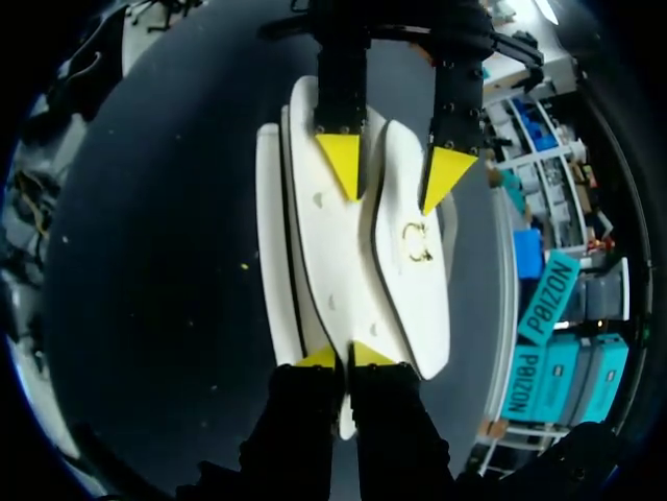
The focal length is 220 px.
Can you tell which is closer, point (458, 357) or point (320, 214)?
point (320, 214)

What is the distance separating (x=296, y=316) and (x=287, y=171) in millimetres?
92

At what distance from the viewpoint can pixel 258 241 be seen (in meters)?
0.128

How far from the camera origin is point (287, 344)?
0.416ft

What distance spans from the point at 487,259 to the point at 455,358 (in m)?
0.222

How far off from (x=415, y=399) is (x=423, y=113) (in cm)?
39.2

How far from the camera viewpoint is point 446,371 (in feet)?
0.814

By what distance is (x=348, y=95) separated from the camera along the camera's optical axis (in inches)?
3.23

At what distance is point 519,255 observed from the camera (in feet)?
2.200

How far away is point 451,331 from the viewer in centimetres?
26.0

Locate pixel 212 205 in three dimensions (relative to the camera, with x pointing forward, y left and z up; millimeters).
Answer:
(111, 78, 32)

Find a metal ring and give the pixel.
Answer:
(418, 242)

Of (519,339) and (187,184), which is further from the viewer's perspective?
(519,339)

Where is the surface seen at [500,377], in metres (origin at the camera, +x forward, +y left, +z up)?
(0.635, -0.631, -0.474)

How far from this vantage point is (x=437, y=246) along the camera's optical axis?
0.166 metres

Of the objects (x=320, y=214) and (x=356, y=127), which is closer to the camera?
(x=356, y=127)

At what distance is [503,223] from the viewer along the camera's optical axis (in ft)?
2.366

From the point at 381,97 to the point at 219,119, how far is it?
0.210m
